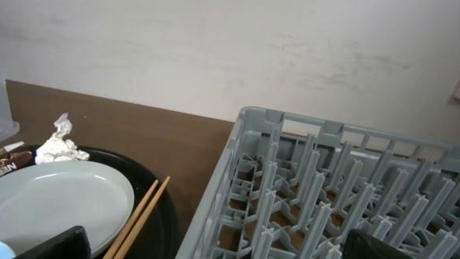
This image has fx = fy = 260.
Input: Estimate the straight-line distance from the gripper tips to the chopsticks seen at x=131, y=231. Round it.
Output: 22 cm
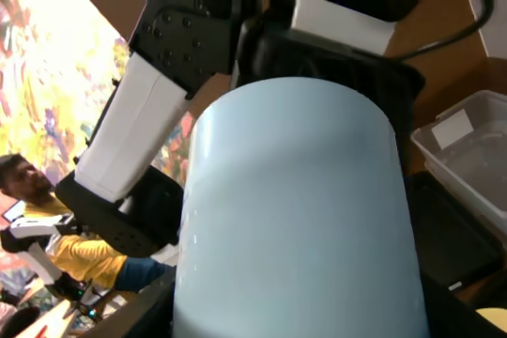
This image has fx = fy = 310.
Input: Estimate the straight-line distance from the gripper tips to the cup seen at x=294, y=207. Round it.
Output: 4 cm
